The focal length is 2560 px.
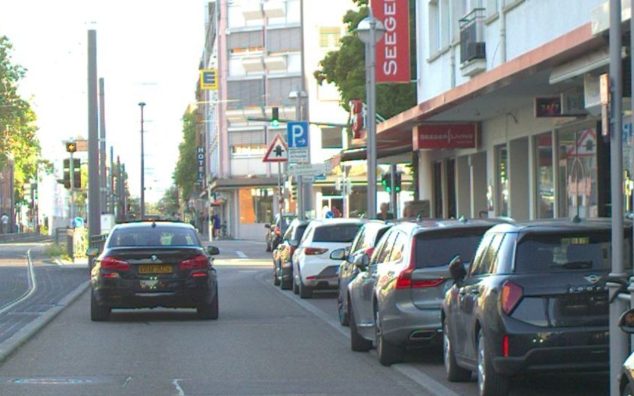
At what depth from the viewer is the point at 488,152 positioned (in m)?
57.3

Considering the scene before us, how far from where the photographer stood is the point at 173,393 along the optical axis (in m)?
22.4

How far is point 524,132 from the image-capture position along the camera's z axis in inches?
2008

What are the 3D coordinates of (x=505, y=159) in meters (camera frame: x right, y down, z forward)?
(4.07, -0.84, 55.62)

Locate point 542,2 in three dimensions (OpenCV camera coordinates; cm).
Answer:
(415, -359, 4762)

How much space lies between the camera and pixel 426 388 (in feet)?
76.3

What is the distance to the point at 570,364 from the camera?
2022 cm

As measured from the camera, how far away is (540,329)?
20.2 m

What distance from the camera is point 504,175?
182 feet

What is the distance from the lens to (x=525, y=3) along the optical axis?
49.8 meters

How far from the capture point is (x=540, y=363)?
66.3 ft
